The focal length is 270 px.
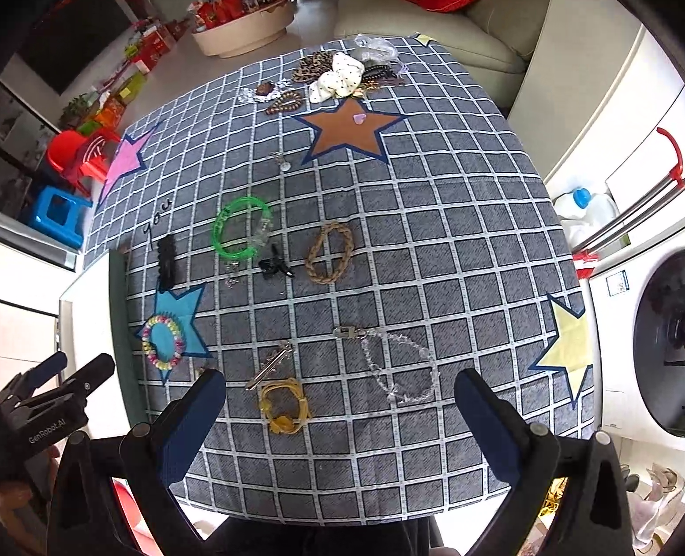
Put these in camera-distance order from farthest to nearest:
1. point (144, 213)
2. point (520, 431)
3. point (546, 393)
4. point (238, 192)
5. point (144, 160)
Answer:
point (144, 160), point (144, 213), point (238, 192), point (546, 393), point (520, 431)

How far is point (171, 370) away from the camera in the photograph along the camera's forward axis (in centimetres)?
26.3

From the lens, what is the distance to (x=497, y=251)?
0.835 ft

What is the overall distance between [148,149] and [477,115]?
0.59 meters

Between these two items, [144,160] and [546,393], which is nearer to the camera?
[546,393]

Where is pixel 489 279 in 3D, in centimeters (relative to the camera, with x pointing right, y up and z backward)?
(15.0, 0.0, -24.8)

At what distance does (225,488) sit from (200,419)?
0.24m

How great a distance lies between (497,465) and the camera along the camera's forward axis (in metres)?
0.06

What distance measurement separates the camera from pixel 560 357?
0.696 ft

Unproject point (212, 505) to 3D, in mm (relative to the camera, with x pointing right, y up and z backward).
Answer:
(-154, -265, -206)

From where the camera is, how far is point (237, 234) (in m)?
0.30

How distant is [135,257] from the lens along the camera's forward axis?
317 mm

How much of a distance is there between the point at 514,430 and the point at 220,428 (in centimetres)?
28.1

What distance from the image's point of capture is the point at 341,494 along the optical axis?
0.20 m

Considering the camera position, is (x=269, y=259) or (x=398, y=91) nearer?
(x=269, y=259)

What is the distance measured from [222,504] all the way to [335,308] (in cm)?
27.0

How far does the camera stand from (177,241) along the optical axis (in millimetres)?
310

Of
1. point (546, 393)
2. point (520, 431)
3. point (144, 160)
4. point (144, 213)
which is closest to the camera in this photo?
point (520, 431)

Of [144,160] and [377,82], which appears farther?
[144,160]

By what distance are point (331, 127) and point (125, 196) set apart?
388mm

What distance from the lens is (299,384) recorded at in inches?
9.58

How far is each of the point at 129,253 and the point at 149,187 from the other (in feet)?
0.39

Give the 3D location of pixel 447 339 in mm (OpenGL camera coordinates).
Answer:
(100, -57, -238)
